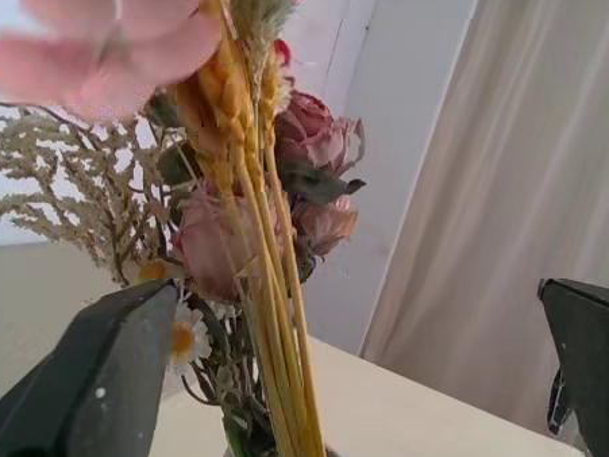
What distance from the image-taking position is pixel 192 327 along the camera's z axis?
0.170 metres

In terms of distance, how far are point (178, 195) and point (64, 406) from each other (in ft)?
0.367

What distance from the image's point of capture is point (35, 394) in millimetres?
63

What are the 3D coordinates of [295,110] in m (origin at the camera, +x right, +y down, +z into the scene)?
(-0.003, -0.041, 0.188)

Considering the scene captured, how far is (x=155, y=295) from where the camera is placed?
91 mm

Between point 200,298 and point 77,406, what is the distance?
0.104 m

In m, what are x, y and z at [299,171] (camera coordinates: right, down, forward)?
(-0.002, -0.020, 0.188)

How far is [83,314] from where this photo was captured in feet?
0.257

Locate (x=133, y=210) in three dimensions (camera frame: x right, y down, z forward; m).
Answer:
(-0.054, -0.006, 0.169)

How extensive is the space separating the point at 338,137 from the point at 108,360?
0.142 metres

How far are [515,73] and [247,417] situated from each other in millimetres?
1414

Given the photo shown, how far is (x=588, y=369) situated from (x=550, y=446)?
2.122ft

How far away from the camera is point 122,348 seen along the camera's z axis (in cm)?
7.4

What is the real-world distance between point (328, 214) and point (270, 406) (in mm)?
97

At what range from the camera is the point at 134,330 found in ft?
0.258

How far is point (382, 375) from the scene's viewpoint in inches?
27.64

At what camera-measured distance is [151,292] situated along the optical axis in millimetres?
91

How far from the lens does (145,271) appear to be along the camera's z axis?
0.168m
